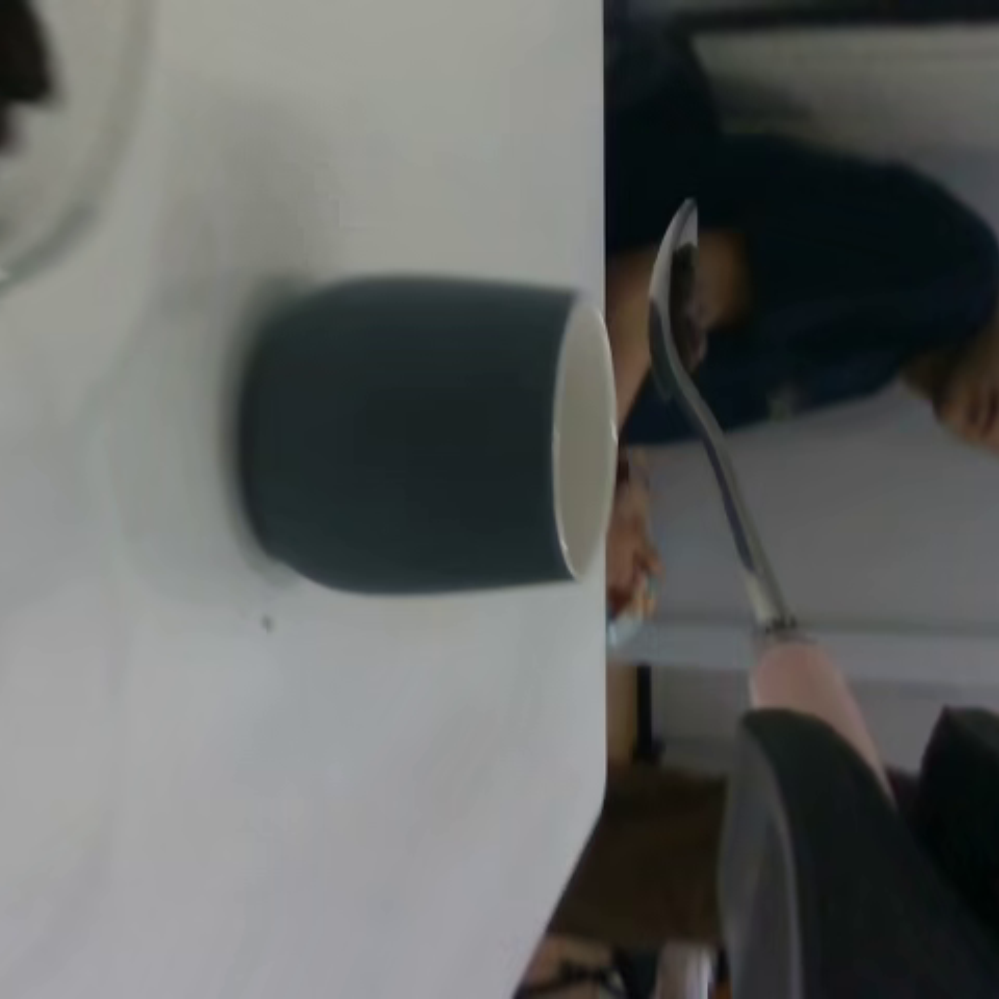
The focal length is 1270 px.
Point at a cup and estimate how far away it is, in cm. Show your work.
Position in the image: (429, 421)
Endpoints: (427, 279), (427, 592)
Apparent size = 592 − 279 = 313 px
Actual size ≈ 8.4 cm
Distance = focal length × actual size / apparent size = 1270 × 8.4 / 313 = 34.1 cm
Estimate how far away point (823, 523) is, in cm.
157.6
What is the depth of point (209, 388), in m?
0.331
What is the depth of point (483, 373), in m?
0.316
